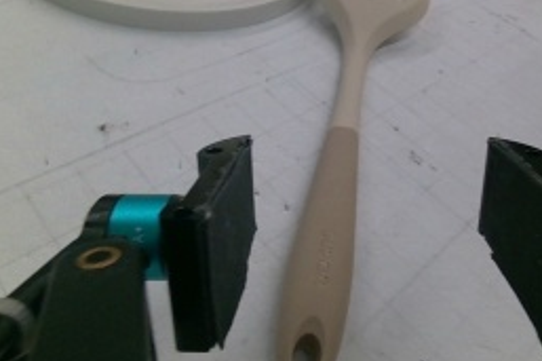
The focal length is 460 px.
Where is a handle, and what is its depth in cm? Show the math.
Position in the image: (319, 264)
Opposite edges: (290, 259), (350, 268)
Size in the image = √((350 - 290)² + (268 - 259)²) = 61 px
Actual size ≈ 2.2 cm
Depth = focal length · actual size / size in the image = 460 · 2.2 / 61 = 16.6 cm
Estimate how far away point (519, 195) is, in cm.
8.9
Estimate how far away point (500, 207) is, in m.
0.098
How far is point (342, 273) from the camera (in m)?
0.162
